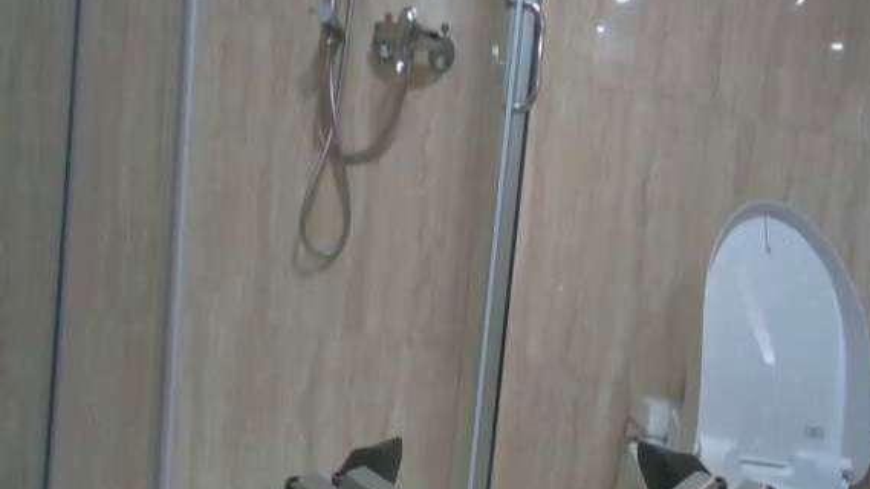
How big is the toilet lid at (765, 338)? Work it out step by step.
Actual size ≈ 37.2 cm
Endpoints: (703, 335), (868, 344)
Size in pixels = sqrt((868 - 703)^2 + (344 - 335)^2) = 165 px
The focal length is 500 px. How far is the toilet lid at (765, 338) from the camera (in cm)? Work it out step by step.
Depth = focal length * actual size / size in pixels = 500 * 37.2 / 165 = 112.7 cm
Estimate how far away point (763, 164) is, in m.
1.433
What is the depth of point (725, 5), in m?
1.408
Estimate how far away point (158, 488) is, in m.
0.585
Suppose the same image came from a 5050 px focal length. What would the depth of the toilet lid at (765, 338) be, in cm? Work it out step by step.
Depth = focal length * actual size / size in pixels = 5050 * 37.2 / 165 = 1138.5 cm
